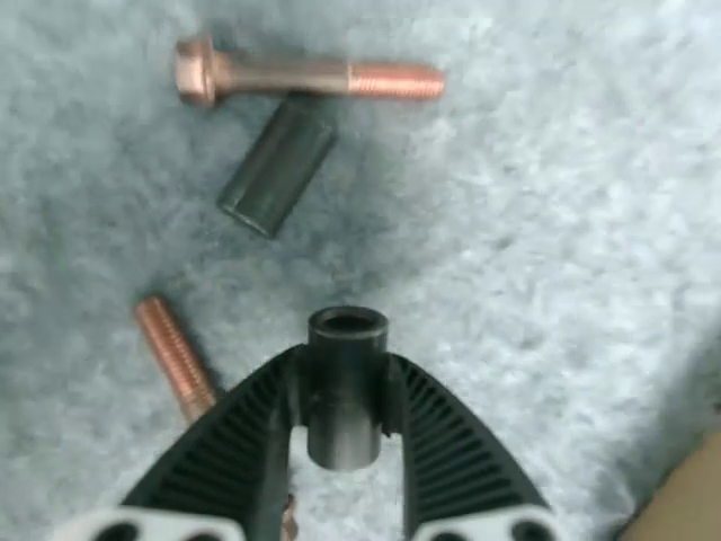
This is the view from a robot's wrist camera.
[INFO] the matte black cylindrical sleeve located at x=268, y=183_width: 0.017 m
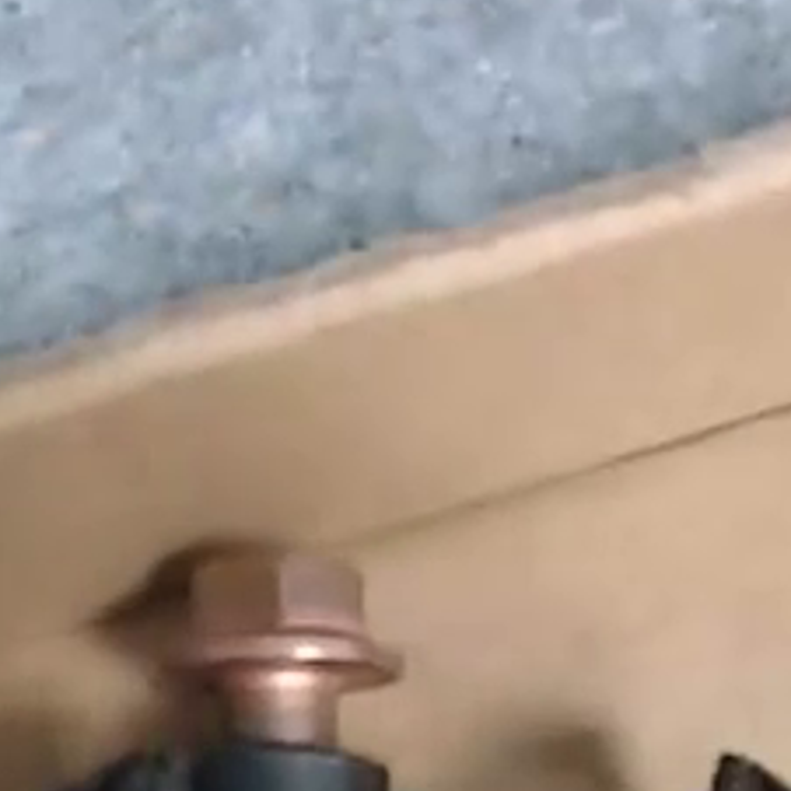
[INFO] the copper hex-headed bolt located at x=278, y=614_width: 0.017 m
